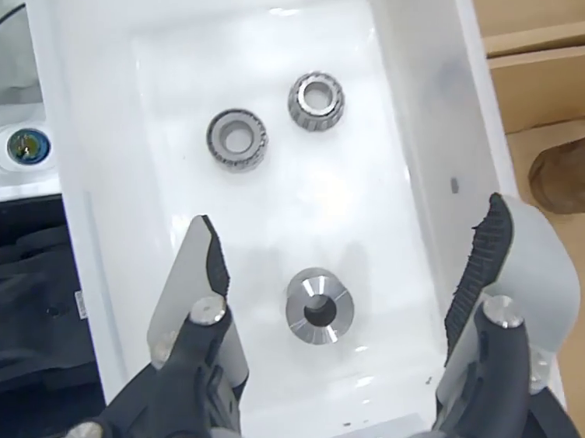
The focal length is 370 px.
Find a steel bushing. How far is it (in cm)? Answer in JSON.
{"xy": [316, 103], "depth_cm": 25.3}
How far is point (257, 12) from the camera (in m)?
0.26
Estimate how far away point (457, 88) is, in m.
0.19
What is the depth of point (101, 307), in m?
0.15
